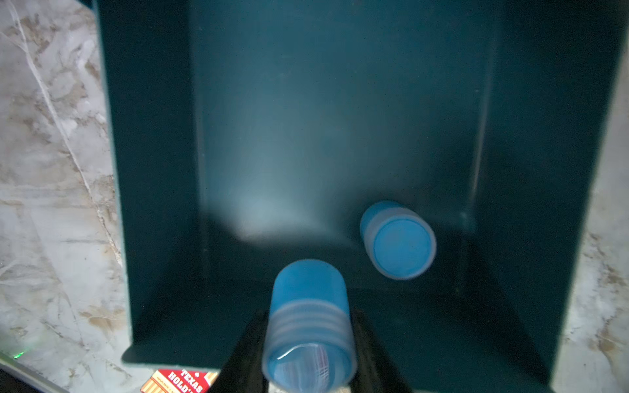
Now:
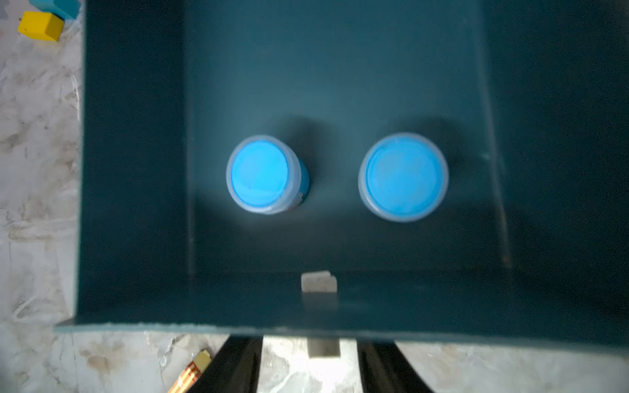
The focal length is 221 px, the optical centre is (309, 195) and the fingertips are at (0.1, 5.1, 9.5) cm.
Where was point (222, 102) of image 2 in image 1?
[235, 122]
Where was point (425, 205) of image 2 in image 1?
[415, 270]
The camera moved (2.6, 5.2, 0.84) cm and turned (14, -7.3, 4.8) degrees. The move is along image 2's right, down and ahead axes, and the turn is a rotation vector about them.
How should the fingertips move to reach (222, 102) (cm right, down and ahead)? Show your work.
Same point in image 1: (235, 122)
Lens distortion: small
Corrected for the turn = (235, 122) rotated by (-14, 7.3, -4.8) degrees = (265, 185)
Disparity in y = 185 − 102 = 83 px
Pixels from centre = 185 − 195 = -10 px
Depth = (focal length × move down − pixels from centre × move ahead) ÷ disparity = (221 × 5.2 − (-10) × 0.84) ÷ 83 = (1149.2 − (-8.4)) ÷ 83 = 1157.6 ÷ 83 = 13.9 cm
Right of the camera ≈ -5.5 cm
Down from the camera ≈ -5.5 cm
From the fingertips = (right, down, depth) − fingertips = (-5.5, -5.5, 13.9) − (0.1, 5.1, 9.5) = (-5.6, -10.6, 4.4) cm
Between the fingers? no
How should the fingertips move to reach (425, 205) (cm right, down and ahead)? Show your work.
Same point in image 1: (415, 270)
Lens distortion: small
Corrected for the turn = (415, 270) rotated by (-14, 7.3, -4.8) degrees = (479, 334)
Disparity in y = 334 − 205 = 129 px
Pixels from centre = 334 − 195 = 139 px
Depth = (focal length × move down − pixels from centre × move ahead) ÷ disparity = (221 × 5.2 − 139 × 0.84) ÷ 129 = (1149.2 − 116.76) ÷ 129 = 1032.44 ÷ 129 = 8.0 cm
Right of the camera = (x − centre x) × depth ÷ focal length = (425 − 309) × 8.0 ÷ 221 = 4.2 cm
Down from the camera = (y − centre y) × depth ÷ focal length = (205 − 195) × 8.0 ÷ 221 = 0.4 cm
From the fingertips = (right, down, depth) − fingertips = (4.2, 0.4, 8.0) − (0.1, 5.1, 9.5) = (4.1, -4.7, -1.5) cm
Between the fingers? no
